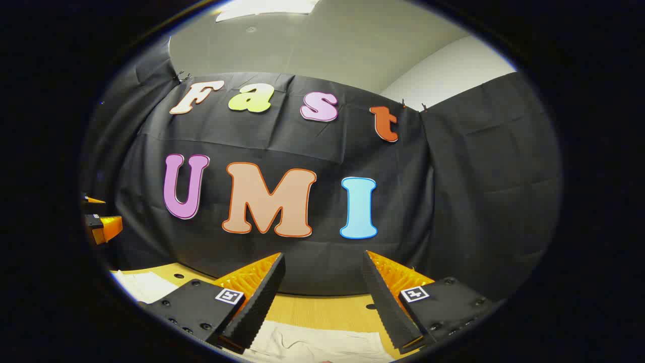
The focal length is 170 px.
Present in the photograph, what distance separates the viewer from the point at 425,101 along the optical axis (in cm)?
132.1

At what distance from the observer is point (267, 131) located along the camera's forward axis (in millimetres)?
696

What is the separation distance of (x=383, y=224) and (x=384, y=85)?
2.81 m

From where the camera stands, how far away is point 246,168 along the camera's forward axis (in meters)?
0.60

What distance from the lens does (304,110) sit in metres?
0.78

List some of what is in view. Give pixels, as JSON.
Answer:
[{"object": "cloth", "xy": [143, 285]}, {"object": "trousers", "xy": [312, 345]}]

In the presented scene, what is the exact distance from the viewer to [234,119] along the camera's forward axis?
67.6cm

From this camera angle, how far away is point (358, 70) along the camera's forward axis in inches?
75.05

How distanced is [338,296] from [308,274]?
0.809ft

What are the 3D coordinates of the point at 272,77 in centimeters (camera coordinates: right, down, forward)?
(-33.0, -79.2, 78.6)

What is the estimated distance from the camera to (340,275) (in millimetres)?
569

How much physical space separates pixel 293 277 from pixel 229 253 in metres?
0.29

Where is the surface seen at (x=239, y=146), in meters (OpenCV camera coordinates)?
(-0.384, -0.201, 0.649)

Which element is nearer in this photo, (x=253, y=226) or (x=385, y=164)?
(x=253, y=226)

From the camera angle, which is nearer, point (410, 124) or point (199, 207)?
point (199, 207)

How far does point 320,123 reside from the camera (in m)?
0.76

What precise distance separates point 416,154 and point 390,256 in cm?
73.5
